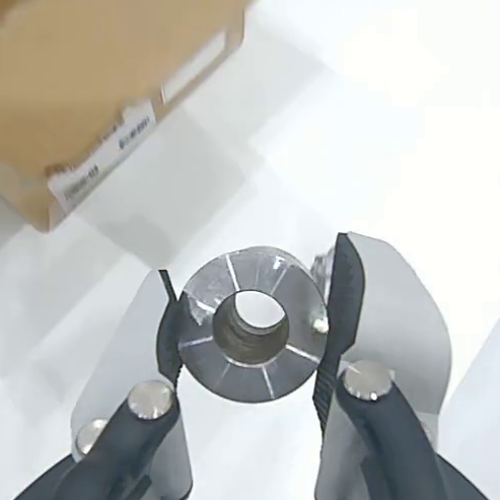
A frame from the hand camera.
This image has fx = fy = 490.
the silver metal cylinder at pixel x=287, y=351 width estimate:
34 mm
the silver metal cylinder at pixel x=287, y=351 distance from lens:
111 mm
